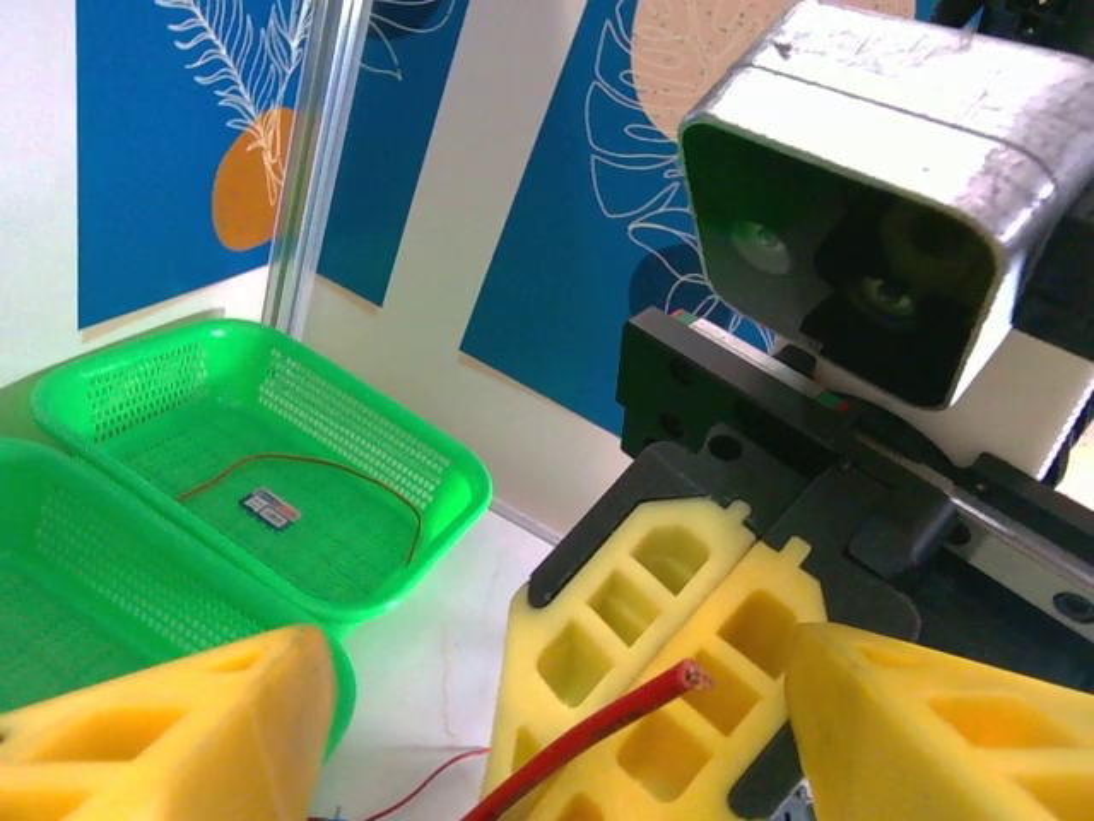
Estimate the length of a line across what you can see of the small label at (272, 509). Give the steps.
True size ~ 5.3 cm
Endpoints: (250, 494), (292, 523)
Size in pixels = sqrt((292 - 250)**2 + (523 - 494)**2) = 51 px
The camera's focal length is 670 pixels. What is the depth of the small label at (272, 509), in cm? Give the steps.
Distance from the camera = focal length * true size / size in pixels = 670 * 5.3 / 51 = 69.6 cm
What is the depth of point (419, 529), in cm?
72.3
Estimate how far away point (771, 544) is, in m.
0.106
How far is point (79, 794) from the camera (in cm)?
6.0
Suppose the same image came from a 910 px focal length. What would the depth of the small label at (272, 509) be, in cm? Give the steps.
Distance from the camera = focal length * true size / size in pixels = 910 * 5.3 / 51 = 94.6 cm
